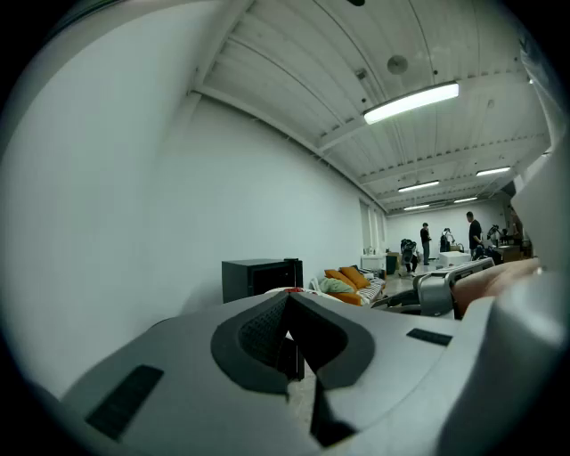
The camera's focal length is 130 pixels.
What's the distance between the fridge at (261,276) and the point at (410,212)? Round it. Straight line: 6.8 metres.
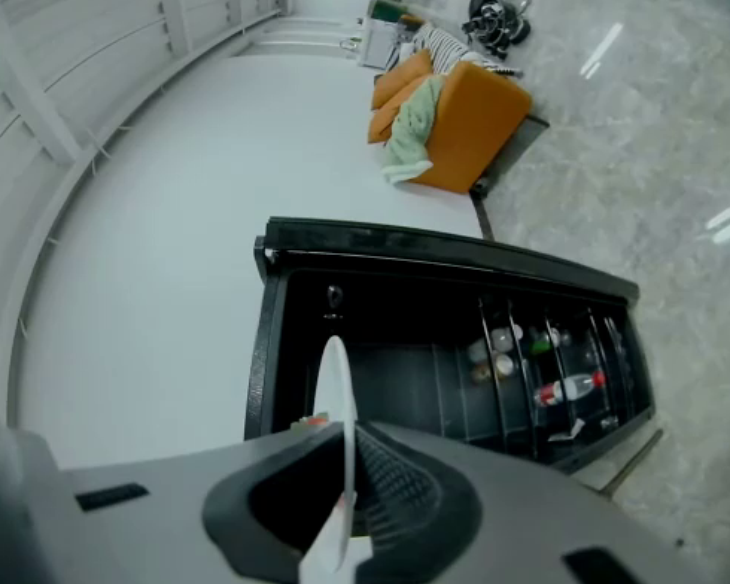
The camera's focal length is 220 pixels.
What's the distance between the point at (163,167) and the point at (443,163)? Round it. Straight line: 1.6 metres.
